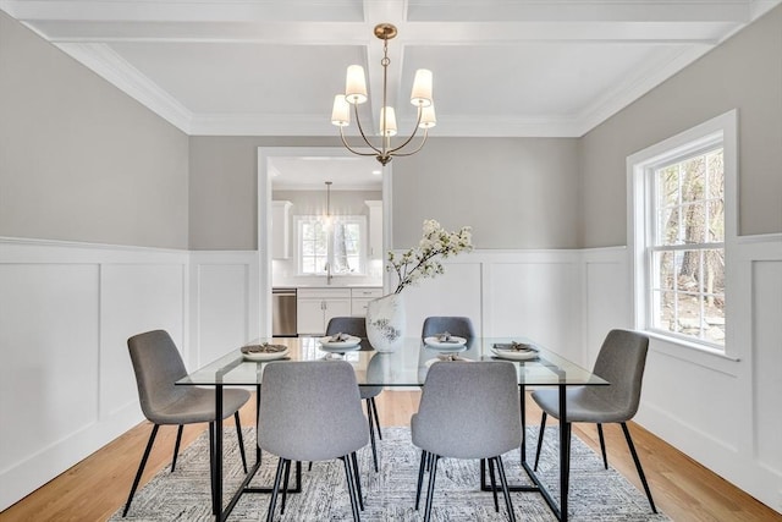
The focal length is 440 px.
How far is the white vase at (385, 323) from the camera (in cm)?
245.3
